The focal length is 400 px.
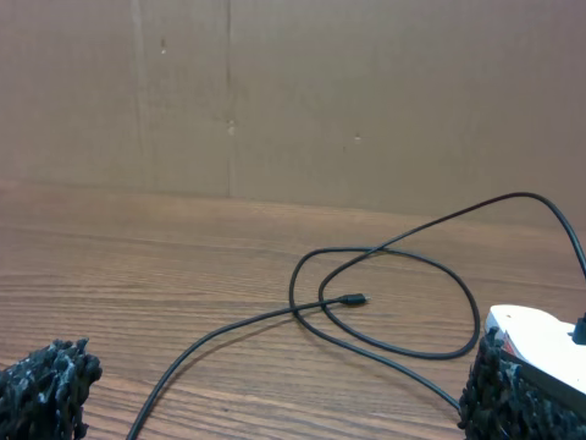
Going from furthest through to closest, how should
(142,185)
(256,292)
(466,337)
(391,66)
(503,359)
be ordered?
(142,185) > (391,66) > (256,292) > (466,337) > (503,359)

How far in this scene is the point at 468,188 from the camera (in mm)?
603

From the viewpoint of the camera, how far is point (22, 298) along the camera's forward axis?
39.1 centimetres

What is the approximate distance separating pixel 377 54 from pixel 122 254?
1.398ft

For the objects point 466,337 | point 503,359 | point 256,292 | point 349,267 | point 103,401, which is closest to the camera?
point 503,359

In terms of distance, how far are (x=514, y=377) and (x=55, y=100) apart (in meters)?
0.720

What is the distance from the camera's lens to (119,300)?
1.311 ft

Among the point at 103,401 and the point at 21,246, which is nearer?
the point at 103,401

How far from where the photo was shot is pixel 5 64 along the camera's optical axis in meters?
0.603

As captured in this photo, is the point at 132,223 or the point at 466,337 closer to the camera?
the point at 466,337

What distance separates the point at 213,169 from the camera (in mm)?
635

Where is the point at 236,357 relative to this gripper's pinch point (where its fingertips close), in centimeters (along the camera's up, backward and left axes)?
(-8.3, -24.4, 4.6)

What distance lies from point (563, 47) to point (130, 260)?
60.8cm

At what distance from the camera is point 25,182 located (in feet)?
2.201

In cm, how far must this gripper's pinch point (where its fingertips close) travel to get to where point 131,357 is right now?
28.4

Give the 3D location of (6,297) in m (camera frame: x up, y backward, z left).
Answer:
(-0.079, -0.392, 0.292)

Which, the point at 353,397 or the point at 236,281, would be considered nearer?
the point at 353,397

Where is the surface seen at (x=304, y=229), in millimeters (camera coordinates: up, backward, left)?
(-13, -562, -16)

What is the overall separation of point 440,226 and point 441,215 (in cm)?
4.1

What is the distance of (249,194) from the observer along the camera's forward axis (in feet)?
2.116

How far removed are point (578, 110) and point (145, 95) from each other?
0.616 metres

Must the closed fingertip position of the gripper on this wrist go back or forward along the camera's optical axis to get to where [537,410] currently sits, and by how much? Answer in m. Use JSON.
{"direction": "back", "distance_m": 0.023}

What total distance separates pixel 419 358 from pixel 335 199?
325mm

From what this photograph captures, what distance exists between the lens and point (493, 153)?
1.897 feet

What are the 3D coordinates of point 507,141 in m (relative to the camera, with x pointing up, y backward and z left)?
(0.112, -0.569, -0.304)

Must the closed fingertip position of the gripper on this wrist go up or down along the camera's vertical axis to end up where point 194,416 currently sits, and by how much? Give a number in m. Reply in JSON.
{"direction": "down", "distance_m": 0.108}

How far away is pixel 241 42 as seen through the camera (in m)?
0.555
